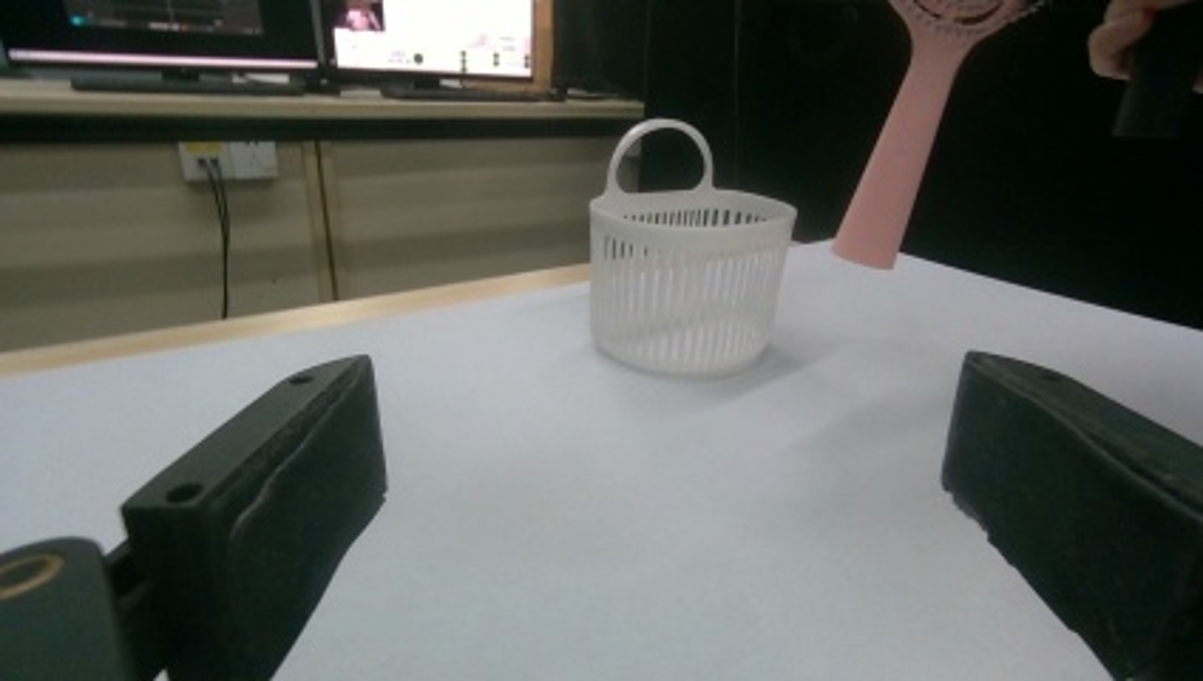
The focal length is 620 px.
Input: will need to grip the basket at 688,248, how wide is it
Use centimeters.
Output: about 12.0 centimeters
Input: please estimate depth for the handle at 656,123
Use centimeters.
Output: about 39.1 centimeters
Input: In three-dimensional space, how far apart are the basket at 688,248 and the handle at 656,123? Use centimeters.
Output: about 10.5 centimeters
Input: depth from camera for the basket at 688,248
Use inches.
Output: about 13.2 inches
